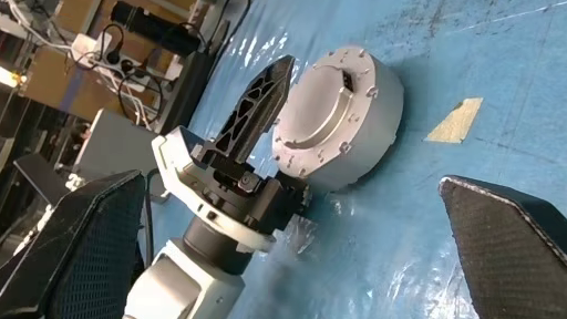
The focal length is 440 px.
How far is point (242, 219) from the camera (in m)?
0.254
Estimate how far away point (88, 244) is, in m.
0.071
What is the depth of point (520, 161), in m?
0.178
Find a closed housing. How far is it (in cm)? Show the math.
Pixel: (338, 121)
Endpoints: (297, 178), (380, 61)
Span in the image = sqrt((380 - 297)^2 + (178 - 61)^2) = 143 px
Physical span: about 8.5 cm
Depth = focal length * physical span / span in the image = 440 * 8.5 / 143 = 26.2 cm
